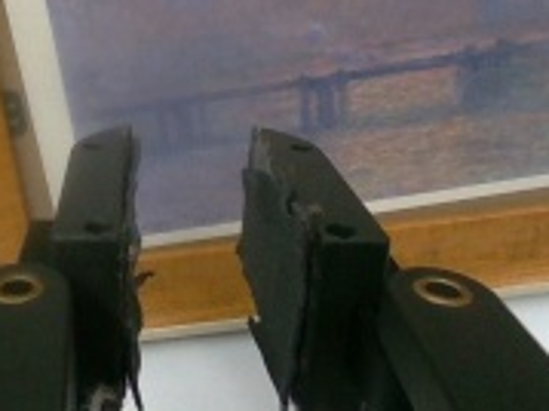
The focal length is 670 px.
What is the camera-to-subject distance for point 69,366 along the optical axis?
0.198 feet

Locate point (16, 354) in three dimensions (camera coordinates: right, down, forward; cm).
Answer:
(-2.3, 1.4, 5.8)

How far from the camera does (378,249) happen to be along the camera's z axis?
0.260 feet

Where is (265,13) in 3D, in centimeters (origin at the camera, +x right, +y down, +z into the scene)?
(-0.3, -5.1, 17.7)

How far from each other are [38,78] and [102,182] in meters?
0.100

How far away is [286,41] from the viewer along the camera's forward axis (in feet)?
0.598

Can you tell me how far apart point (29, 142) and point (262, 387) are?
0.106 m

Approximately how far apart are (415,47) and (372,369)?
5.06 inches

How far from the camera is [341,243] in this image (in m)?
0.078

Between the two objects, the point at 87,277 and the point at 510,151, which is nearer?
the point at 87,277

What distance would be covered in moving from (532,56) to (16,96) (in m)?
0.141

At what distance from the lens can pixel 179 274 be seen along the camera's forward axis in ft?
0.707

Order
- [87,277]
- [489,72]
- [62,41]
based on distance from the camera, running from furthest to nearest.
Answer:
[489,72] > [62,41] > [87,277]

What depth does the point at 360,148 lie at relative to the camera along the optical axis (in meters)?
0.205

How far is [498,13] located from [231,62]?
0.071m

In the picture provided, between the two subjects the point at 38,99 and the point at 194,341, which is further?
the point at 194,341

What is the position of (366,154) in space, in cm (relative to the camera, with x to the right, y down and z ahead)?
(2.6, -1.5, 20.6)

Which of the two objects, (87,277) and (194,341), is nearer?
(87,277)

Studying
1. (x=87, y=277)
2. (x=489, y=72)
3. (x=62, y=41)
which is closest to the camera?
(x=87, y=277)

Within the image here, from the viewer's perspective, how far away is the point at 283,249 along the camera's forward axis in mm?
89

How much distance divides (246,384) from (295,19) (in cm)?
11.4

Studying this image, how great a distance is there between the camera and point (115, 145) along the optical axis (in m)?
0.105

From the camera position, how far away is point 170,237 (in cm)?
21.0
